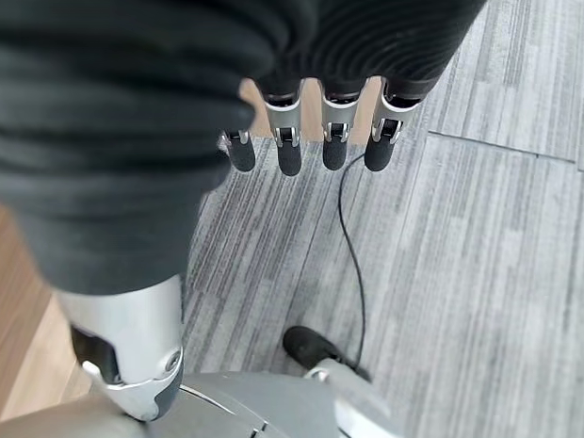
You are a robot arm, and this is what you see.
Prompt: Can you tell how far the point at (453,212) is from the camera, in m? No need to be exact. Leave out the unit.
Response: 0.63

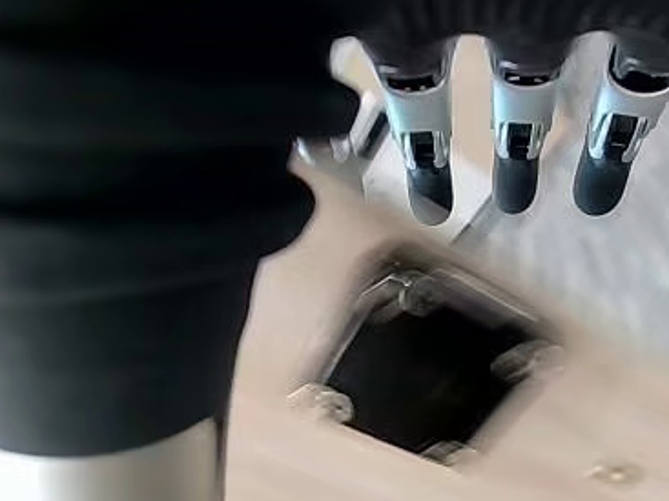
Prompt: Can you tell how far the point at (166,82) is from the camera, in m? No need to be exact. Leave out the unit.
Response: 0.05

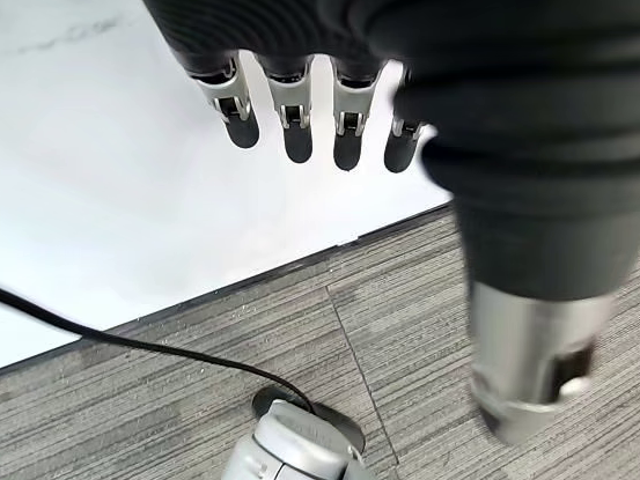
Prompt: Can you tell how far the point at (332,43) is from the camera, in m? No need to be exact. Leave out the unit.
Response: 0.08

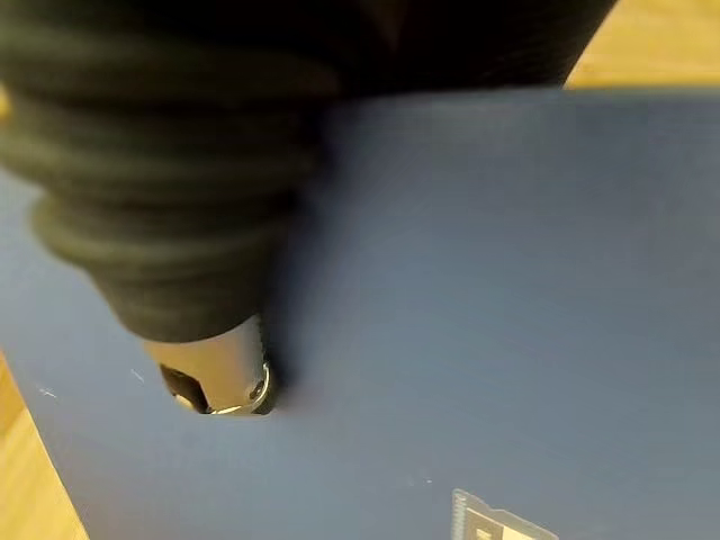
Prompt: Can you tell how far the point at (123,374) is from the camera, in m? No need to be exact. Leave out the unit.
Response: 0.14

